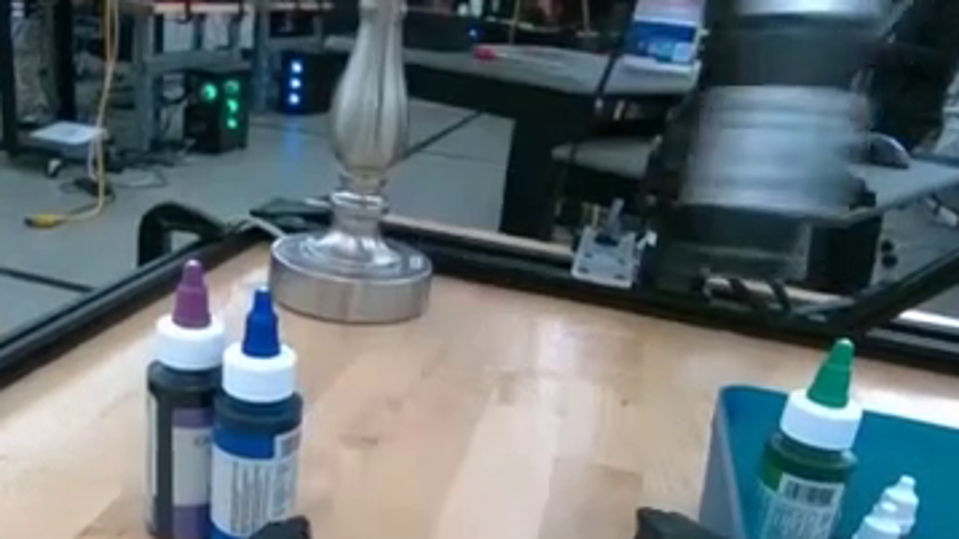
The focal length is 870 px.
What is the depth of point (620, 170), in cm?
99.6
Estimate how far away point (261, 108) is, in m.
5.051
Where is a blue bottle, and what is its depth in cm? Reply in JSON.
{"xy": [255, 425], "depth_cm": 32.3}
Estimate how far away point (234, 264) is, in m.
0.695
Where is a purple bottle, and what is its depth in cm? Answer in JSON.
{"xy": [183, 376], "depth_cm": 33.8}
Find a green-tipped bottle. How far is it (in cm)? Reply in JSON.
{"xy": [810, 451], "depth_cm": 32.6}
